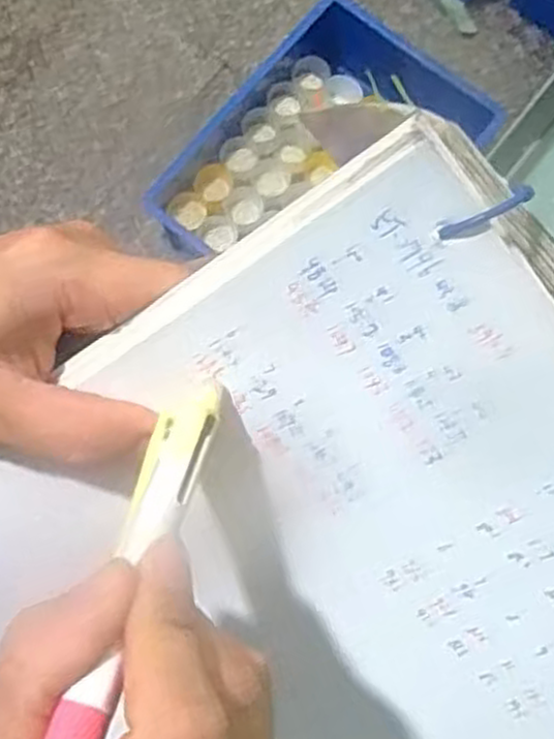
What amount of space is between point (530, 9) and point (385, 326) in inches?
51.90

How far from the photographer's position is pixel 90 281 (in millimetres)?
217

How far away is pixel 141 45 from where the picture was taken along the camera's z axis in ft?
4.444

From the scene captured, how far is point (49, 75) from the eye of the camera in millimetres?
1351

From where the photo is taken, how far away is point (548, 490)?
9.16 inches

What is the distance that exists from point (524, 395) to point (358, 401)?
1.76 inches

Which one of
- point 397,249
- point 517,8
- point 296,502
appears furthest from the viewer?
point 517,8

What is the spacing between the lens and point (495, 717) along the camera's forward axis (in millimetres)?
282

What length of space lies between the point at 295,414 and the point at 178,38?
4.139 ft

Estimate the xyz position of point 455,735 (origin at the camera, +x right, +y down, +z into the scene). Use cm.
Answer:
(6.1, 12.4, 28.8)

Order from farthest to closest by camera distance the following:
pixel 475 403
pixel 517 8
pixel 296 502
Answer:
pixel 517 8, pixel 296 502, pixel 475 403

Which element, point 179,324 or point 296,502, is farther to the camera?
point 296,502

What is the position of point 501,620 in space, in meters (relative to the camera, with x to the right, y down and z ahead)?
(0.070, 0.078, 0.261)

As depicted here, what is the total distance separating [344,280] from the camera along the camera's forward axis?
0.681 ft

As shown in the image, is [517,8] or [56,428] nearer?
[56,428]

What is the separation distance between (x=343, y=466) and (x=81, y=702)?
9.7 centimetres

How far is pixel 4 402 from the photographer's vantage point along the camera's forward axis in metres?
0.222

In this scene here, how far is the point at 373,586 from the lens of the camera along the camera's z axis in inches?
10.26

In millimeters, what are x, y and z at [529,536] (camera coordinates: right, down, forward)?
(75, 49, 243)

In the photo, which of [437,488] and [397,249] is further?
[437,488]

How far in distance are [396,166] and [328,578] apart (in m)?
0.135

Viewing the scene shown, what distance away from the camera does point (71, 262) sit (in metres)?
0.216

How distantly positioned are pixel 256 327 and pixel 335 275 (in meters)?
0.027
